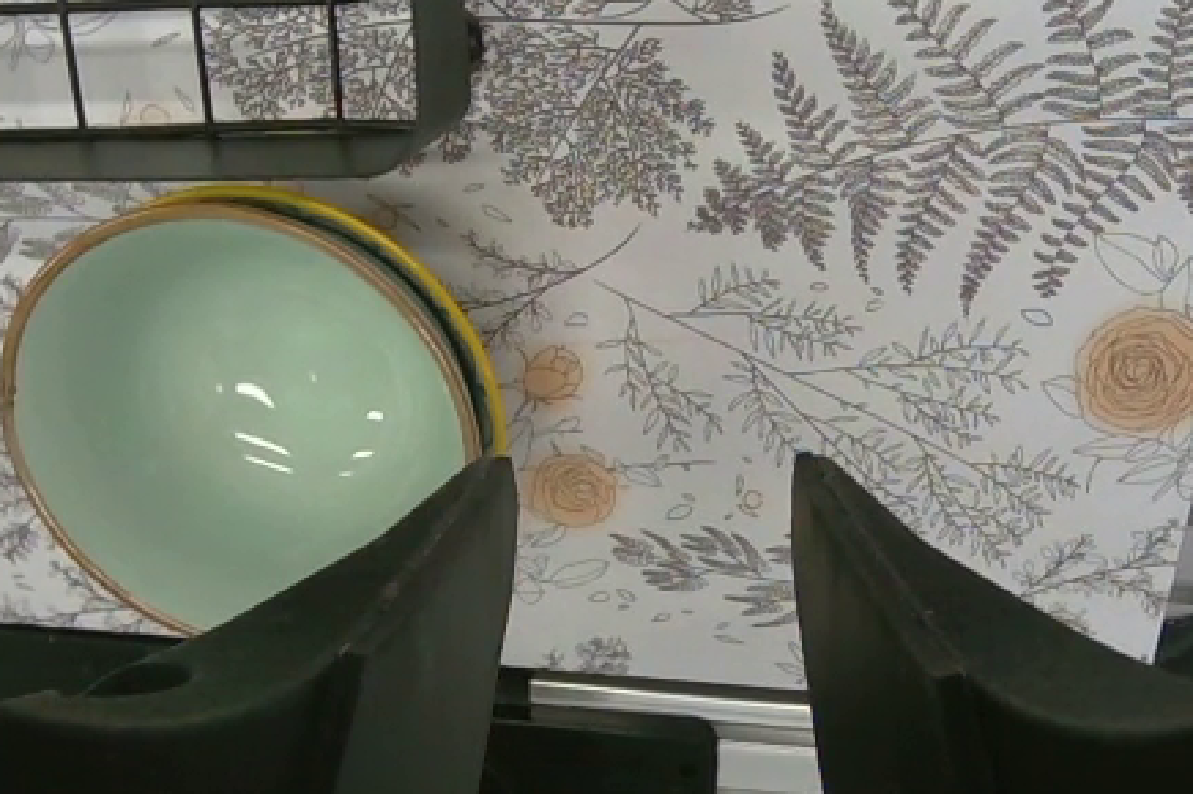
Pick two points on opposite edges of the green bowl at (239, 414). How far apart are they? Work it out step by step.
Physical span ≈ 11.8 cm
Edges: (30, 495), (430, 275)
Span in the image = √((430 − 30)² + (495 − 275)²) = 457 px
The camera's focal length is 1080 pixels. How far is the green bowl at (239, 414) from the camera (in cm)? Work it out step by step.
Distance from the camera = focal length × physical span / span in the image = 1080 × 11.8 / 457 = 27.9 cm
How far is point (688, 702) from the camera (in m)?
0.37
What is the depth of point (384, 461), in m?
0.29
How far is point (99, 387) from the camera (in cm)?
27.2
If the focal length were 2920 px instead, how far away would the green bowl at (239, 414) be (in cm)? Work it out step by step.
Distance from the camera = focal length × physical span / span in the image = 2920 × 11.8 / 457 = 75.4 cm
